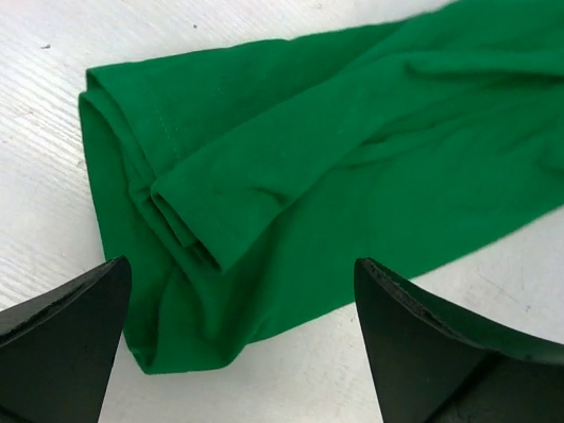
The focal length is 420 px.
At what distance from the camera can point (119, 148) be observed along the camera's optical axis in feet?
0.68

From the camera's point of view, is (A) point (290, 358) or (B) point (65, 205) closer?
(B) point (65, 205)

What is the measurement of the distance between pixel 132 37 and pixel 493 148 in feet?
0.78

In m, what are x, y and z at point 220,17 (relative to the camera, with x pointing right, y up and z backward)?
(-0.034, 0.106, -0.226)

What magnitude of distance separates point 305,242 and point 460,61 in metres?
0.15

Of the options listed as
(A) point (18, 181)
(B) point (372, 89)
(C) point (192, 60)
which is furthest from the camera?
(B) point (372, 89)

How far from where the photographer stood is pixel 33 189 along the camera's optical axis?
194mm

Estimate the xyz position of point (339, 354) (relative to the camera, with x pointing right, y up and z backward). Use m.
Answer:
(0.035, -0.088, -0.257)

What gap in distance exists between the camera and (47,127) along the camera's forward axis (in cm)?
19.6

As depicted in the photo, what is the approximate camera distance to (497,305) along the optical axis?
0.996 ft

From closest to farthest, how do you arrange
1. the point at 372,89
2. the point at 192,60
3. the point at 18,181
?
the point at 18,181
the point at 192,60
the point at 372,89

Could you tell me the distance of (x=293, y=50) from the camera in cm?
23.5

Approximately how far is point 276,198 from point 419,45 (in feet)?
0.43

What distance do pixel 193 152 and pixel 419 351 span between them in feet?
0.51

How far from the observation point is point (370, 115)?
0.24 meters

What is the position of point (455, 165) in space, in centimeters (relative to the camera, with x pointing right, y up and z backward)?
(11.2, 3.0, -27.8)

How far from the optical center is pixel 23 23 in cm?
19.2

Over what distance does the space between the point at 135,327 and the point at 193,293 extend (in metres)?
0.03

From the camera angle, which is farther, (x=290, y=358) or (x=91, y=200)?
(x=290, y=358)

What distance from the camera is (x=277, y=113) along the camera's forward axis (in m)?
0.22

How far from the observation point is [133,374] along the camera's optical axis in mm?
213

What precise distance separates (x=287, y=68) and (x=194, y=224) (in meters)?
0.10

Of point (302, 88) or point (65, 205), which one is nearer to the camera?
point (65, 205)
